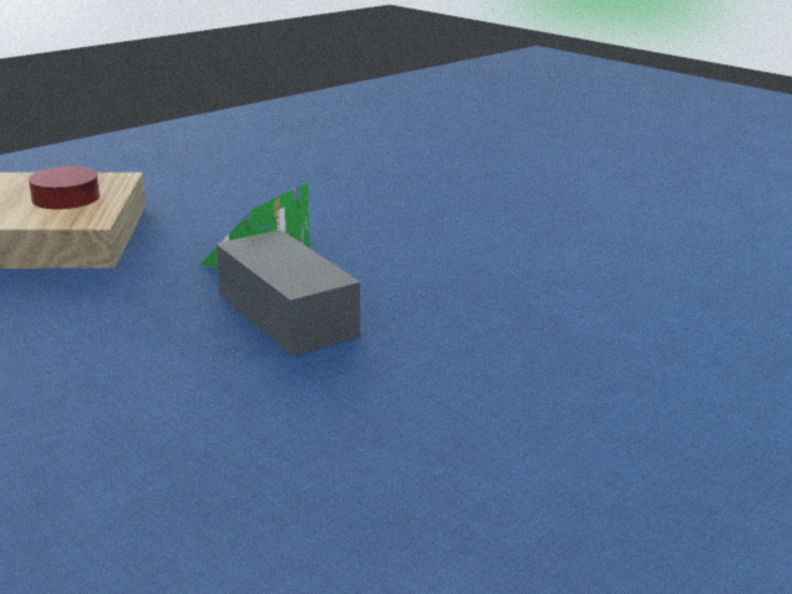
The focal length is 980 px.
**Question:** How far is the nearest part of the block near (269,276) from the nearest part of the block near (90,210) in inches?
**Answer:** 3.5

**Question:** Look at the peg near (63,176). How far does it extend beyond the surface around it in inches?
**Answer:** 0.7

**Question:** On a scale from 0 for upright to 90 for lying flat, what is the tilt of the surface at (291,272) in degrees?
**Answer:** 90

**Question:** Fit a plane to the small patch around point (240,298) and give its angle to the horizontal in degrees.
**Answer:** 90

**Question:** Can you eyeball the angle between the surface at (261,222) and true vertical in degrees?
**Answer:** 0

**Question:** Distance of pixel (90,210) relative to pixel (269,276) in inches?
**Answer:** 7.4

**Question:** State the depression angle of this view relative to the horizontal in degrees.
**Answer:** 25

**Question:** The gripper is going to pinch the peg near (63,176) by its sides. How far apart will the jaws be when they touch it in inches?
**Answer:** 1.9

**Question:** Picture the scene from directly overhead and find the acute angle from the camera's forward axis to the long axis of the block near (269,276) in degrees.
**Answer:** 35

